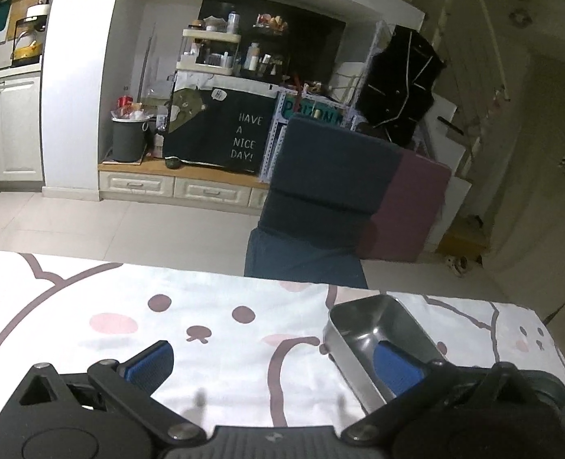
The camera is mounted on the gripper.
distance camera the rectangular steel tray at pixel [372, 326] -> 0.33 m
If you measured from the camera, how much farther would point [410, 40] be than the cartoon-print tablecloth at pixel [209, 302]? -> 1.08 m
Please give distance of point [378, 150] from the cartoon-print tablecloth at pixel [209, 302]. -> 0.77 m
Is the camera closer to point [378, 150] than to point [376, 231]? Yes or no? -> Yes
